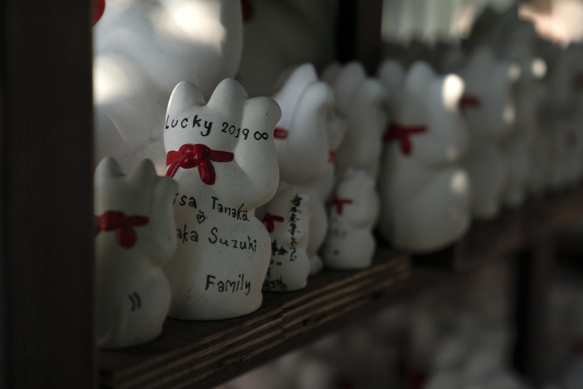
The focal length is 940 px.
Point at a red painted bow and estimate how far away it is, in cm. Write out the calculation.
Location: (197, 160)
Endpoints: (166, 160), (231, 160)
Span in pixels = 231 - 166 = 65 px
Real span ≈ 3.5 cm
Distance from the camera = focal length * real span / span in pixels = 940 * 3.5 / 65 = 50.6 cm
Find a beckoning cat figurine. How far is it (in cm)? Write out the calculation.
Location: (220, 199)
Endpoints: (216, 319), (223, 80)
Span in pixels = sqrt((223 - 216)^2 + (319 - 80)^2) = 239 px
Real span ≈ 12.8 cm
Distance from the camera = focal length * real span / span in pixels = 940 * 12.8 / 239 = 50.3 cm
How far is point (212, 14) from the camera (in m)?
0.554
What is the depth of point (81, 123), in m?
0.418
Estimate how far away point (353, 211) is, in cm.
62.9
